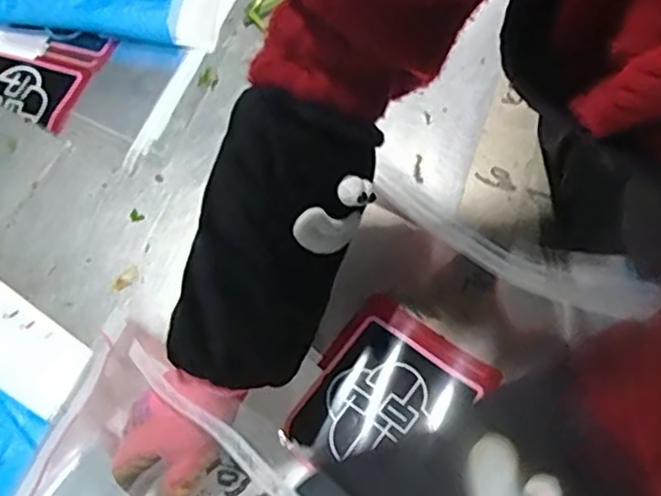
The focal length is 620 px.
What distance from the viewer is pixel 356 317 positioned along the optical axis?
52.1 centimetres

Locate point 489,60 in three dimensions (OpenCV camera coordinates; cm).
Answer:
(15.8, -18.6, 63.4)

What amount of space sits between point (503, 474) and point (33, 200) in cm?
50.6

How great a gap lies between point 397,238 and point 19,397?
348 mm

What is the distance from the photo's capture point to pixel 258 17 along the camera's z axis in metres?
0.69

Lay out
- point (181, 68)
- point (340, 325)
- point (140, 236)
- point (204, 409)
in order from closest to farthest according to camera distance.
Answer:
point (204, 409) < point (340, 325) < point (140, 236) < point (181, 68)

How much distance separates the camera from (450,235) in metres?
0.56

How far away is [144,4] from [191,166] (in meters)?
0.19

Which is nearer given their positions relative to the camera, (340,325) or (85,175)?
(340,325)

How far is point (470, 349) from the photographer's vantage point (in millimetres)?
498

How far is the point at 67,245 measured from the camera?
0.58m

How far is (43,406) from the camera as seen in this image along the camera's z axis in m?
0.51

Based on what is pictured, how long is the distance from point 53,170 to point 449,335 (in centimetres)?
41.9

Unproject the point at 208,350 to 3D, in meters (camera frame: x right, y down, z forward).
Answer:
(-0.075, 0.063, 0.378)

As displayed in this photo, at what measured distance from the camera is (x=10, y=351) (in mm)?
520

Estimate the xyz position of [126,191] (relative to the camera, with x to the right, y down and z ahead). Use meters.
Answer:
(-0.198, -0.054, 0.604)

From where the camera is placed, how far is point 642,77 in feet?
0.73

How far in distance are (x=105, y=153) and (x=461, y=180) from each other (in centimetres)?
34.8

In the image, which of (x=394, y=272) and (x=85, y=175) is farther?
(x=85, y=175)

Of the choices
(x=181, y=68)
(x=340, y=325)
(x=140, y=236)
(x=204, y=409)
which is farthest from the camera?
(x=181, y=68)

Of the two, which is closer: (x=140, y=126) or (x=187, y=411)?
(x=187, y=411)

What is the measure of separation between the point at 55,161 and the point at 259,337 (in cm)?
36.0

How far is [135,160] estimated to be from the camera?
61.4 centimetres
